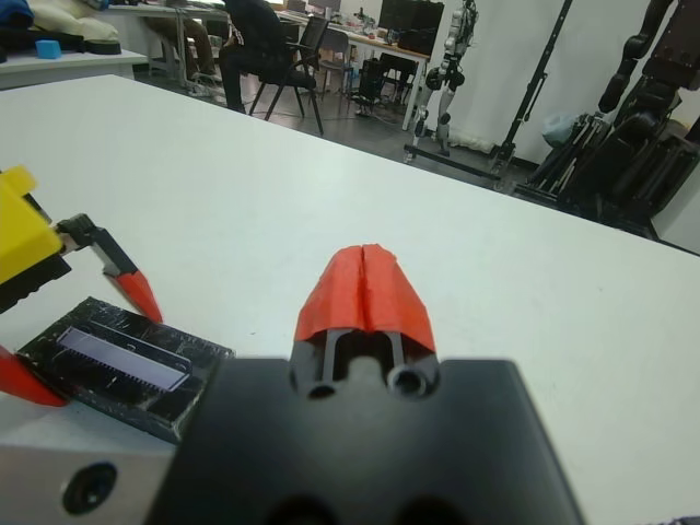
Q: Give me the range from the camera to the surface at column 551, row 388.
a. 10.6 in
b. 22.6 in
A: a
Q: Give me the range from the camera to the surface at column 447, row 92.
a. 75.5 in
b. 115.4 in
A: b
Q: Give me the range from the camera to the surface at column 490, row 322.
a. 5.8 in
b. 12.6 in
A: b
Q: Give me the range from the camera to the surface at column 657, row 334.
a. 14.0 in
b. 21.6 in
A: a
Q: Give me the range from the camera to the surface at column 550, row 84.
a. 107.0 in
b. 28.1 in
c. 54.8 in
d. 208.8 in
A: a
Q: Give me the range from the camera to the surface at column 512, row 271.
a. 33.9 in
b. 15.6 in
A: b
